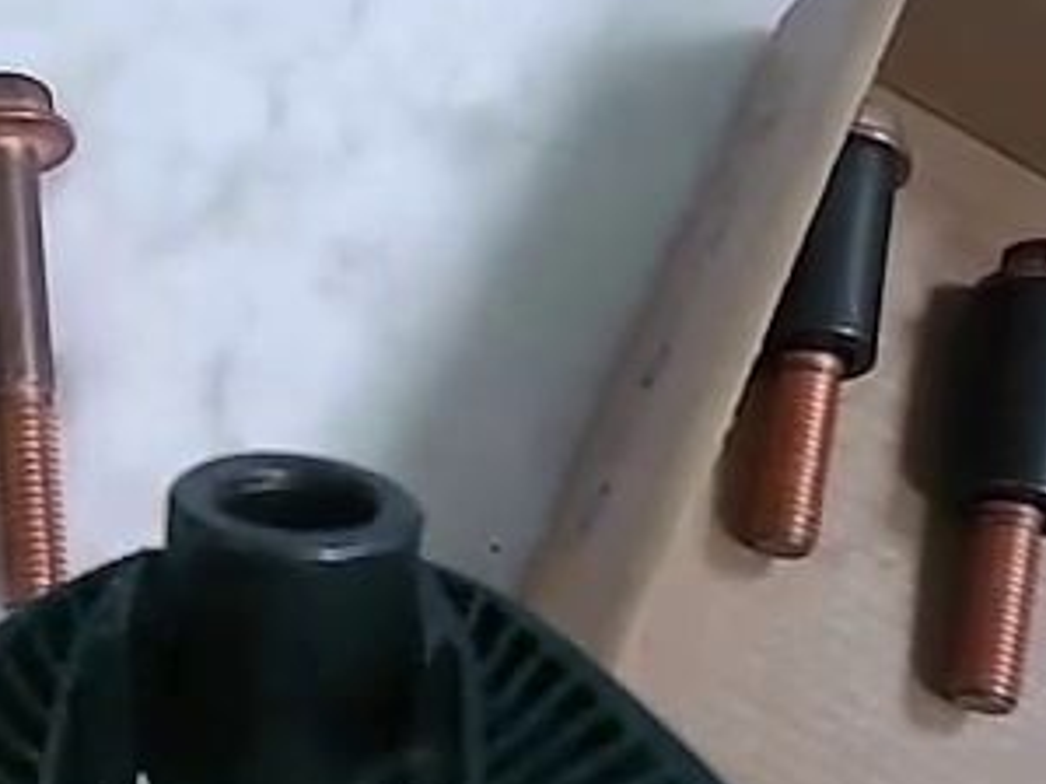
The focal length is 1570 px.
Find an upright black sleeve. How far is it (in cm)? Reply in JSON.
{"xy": [288, 747], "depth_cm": 11.9}
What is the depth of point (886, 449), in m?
0.249
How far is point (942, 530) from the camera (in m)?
0.246
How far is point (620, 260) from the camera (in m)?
0.253
